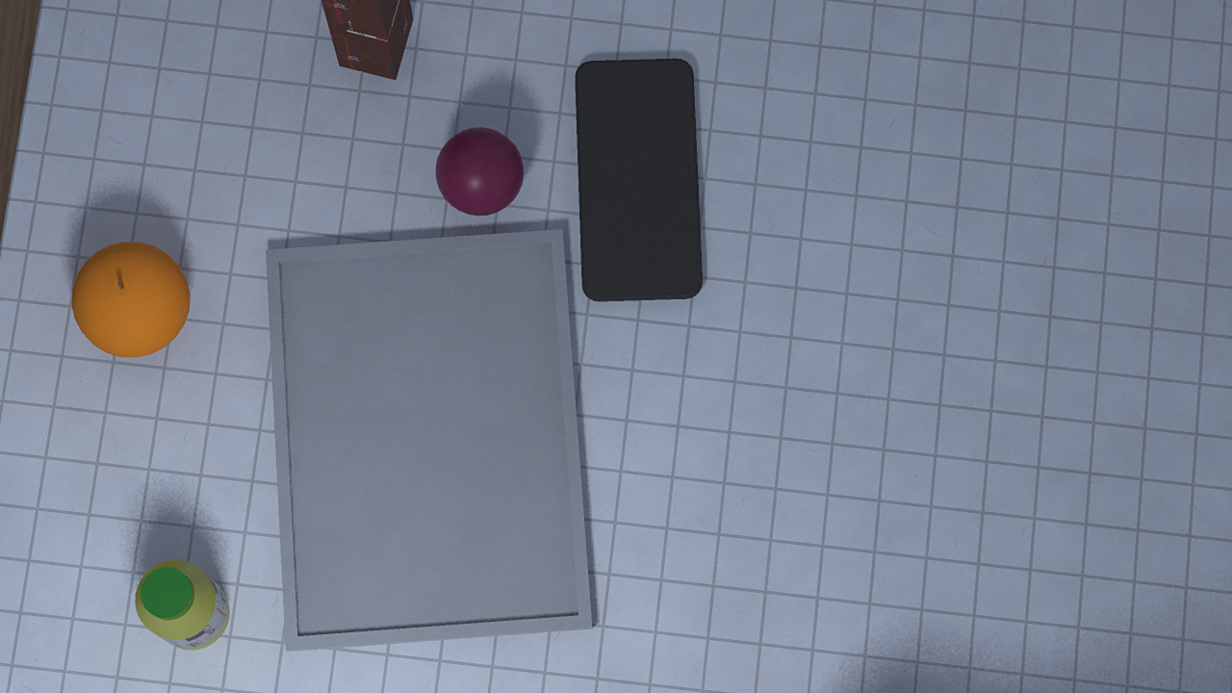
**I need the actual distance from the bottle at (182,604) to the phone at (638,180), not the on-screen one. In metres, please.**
approx 0.41 m

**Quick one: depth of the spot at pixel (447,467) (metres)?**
Depth: 1.64 m.

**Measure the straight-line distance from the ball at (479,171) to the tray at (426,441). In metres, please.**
Close to 0.17 m.

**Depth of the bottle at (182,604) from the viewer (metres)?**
It's about 1.52 m away.

